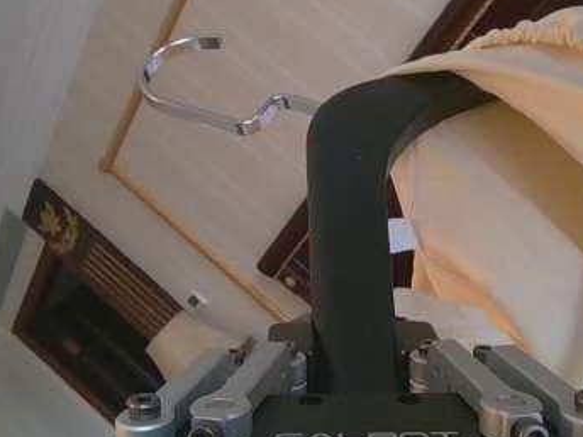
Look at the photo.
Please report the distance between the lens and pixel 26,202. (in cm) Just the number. 327.2
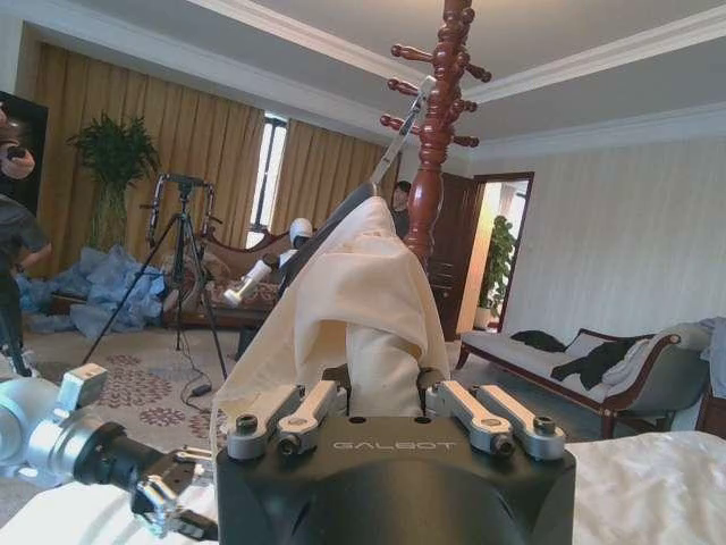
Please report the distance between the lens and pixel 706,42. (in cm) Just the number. 248.8
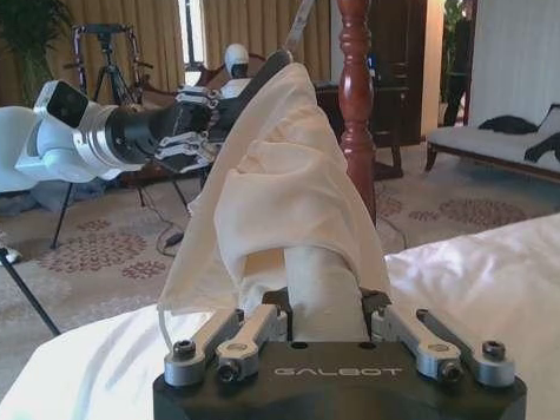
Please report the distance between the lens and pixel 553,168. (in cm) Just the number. 303.1
